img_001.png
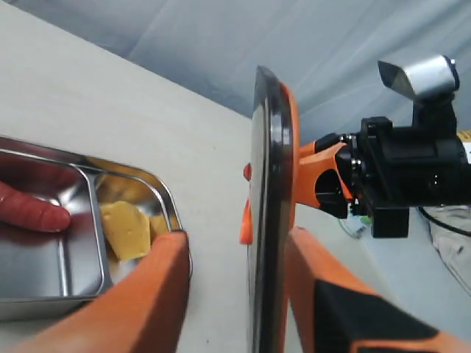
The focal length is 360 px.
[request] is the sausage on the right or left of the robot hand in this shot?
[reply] left
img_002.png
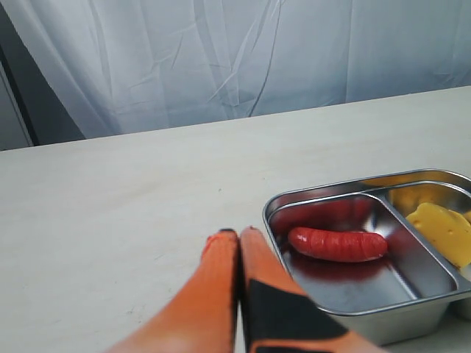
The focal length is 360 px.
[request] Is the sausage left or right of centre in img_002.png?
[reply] right
